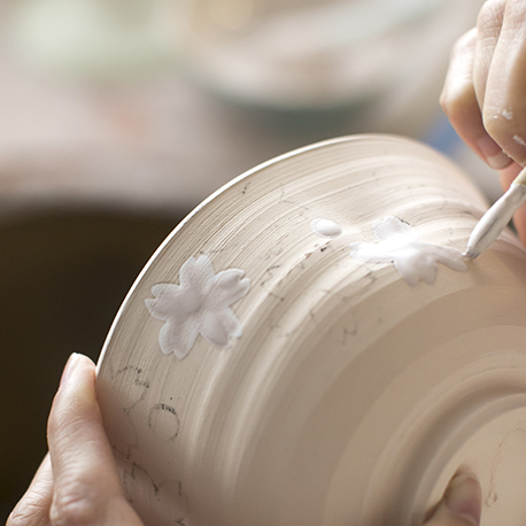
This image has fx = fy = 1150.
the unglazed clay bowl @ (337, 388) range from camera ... 271 mm
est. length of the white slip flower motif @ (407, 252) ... 29 mm
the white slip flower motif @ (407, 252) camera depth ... 283 mm
